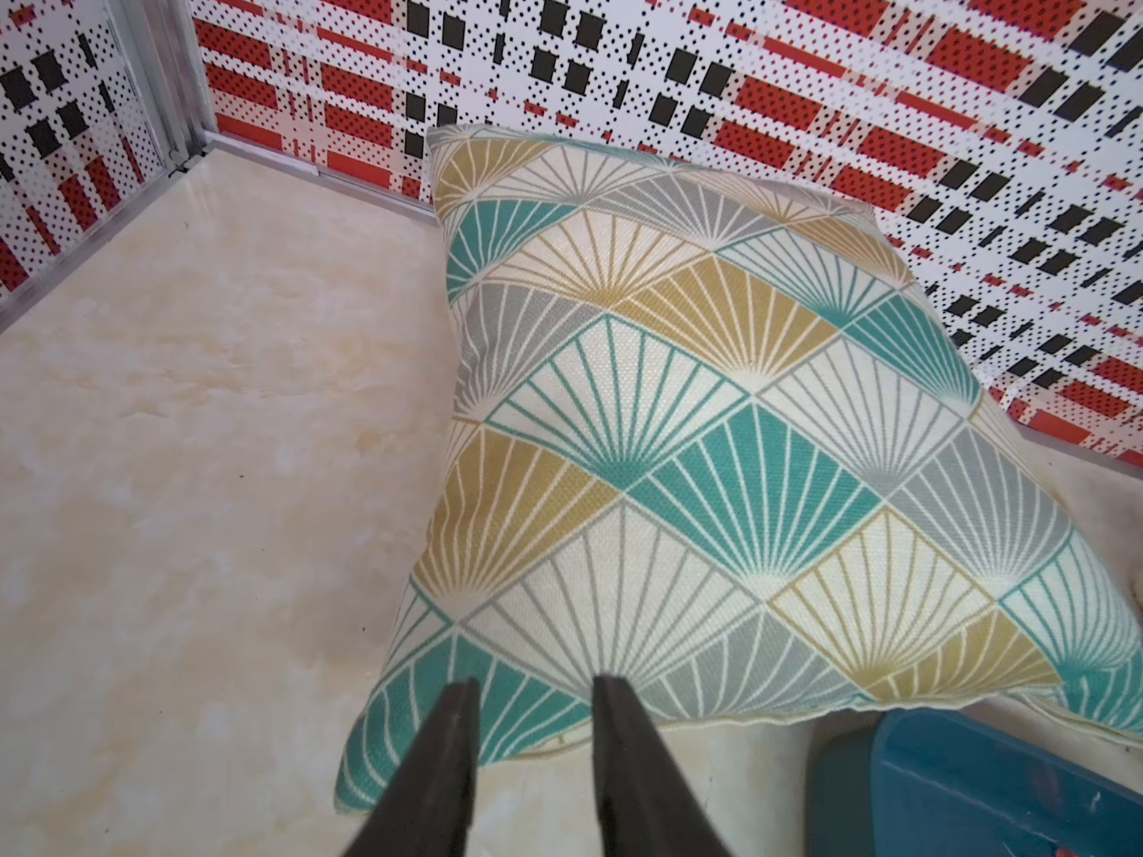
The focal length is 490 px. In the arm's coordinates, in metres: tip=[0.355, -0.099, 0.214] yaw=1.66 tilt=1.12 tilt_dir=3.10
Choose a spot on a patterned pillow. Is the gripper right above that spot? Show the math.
Patterned pillow: pixel (746, 510)
Spot straight below the gripper: (429, 772)
Error right in the image: about 0.106 m
Error up in the image: about 0.079 m
Image right, in the arm's axes = (cos(yaw), sin(yaw)) = (cos(1.66), sin(1.66)) = (-0.089, 0.996)
Image up, in the arm's axes = (-sin(yaw), cos(yaw)) = (-0.996, -0.089)
Move = error right * image right + error up * image up = 0.106 * (-0.089, 0.996) + 0.079 * (-0.996, -0.089) = (-0.088, 0.099) m
New position = tip + move = (0.355, -0.099) + (-0.088, 0.099) = (0.267, 0.000) m
Distance to move = sqrt((-0.088)^2 + 0.099^2) = 0.132 m
Lined up (within 0.02 m)? 0.132 >= 0.02, so no
